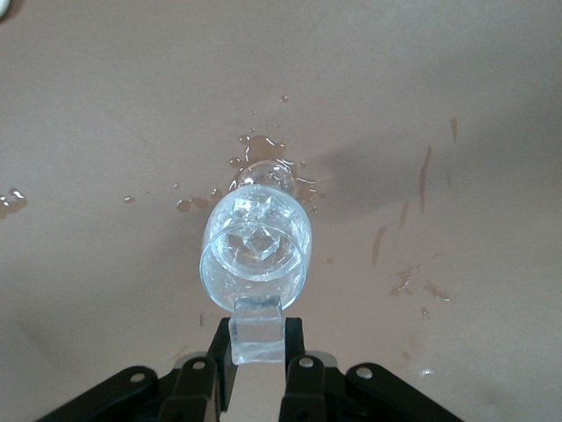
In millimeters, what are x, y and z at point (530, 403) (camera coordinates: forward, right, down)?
(480, 352, 271)

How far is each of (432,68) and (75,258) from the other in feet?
1.516

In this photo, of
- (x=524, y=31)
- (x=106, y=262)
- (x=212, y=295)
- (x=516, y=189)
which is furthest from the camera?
(x=106, y=262)

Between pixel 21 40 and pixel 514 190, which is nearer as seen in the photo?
pixel 21 40

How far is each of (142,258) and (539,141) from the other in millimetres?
472

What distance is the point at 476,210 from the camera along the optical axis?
39.1 centimetres

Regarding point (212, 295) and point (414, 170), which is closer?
point (212, 295)

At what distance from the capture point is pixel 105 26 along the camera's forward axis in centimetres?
33.6

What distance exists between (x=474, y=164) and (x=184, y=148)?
0.321 m

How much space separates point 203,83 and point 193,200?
0.415 ft

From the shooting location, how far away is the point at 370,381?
0.341ft

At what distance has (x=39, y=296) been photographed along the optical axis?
0.432 m

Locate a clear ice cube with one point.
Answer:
[256, 332]

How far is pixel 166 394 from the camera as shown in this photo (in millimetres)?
110

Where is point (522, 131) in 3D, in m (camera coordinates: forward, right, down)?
(0.363, 0.258, -0.087)

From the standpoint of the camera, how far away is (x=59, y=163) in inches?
14.90

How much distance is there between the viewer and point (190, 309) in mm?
435

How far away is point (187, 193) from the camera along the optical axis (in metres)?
0.387
